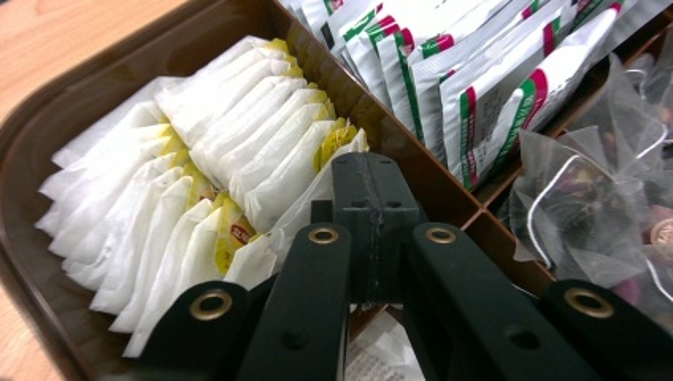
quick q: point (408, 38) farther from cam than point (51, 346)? yep
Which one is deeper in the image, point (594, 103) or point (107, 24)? point (107, 24)
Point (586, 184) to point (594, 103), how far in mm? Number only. 40
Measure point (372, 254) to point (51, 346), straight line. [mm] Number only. 92
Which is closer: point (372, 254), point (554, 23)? point (372, 254)
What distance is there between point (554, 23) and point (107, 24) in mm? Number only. 230
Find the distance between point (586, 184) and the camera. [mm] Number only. 113
